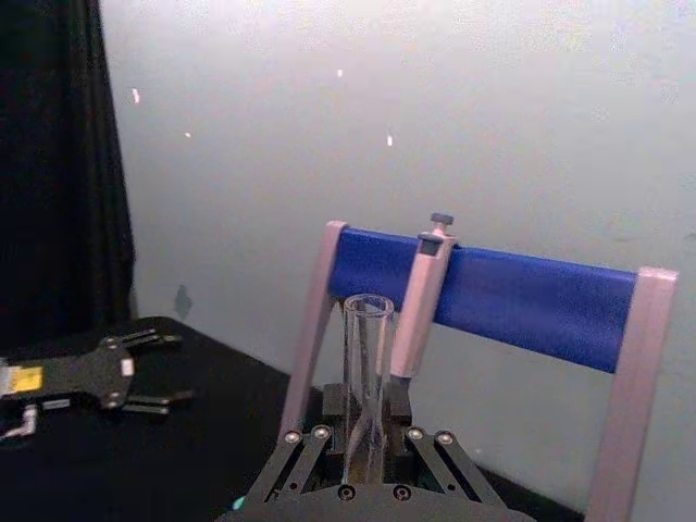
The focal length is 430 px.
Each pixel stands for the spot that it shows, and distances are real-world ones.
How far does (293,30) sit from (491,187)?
351 millimetres

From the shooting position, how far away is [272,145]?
0.638m

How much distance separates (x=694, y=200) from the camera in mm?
339

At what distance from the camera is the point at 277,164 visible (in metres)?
0.639

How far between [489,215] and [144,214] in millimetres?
759

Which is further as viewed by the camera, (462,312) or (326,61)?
(326,61)

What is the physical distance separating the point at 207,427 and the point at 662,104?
58.1 centimetres

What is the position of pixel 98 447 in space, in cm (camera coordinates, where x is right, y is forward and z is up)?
(-28.4, 48.9, -21.5)

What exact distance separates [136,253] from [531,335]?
35.83 inches

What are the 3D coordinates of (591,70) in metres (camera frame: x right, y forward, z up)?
(0.214, 0.370, 0.167)

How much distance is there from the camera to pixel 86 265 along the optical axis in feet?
3.100

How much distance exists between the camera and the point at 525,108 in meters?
0.408

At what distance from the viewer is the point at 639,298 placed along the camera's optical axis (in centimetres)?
27.0

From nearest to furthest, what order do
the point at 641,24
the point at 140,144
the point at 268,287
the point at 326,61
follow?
the point at 641,24, the point at 326,61, the point at 268,287, the point at 140,144

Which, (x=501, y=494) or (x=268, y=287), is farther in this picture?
(x=268, y=287)

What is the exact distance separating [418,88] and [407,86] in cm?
1.5

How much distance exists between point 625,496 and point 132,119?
3.246 feet

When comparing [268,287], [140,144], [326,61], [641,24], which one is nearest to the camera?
[641,24]

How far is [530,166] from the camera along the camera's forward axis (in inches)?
16.30

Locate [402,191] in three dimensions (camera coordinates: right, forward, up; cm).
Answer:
(6.9, 51.0, 8.3)

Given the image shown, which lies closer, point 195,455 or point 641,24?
point 641,24

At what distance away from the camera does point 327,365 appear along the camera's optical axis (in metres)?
0.633

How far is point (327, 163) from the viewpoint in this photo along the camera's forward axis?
0.576 m
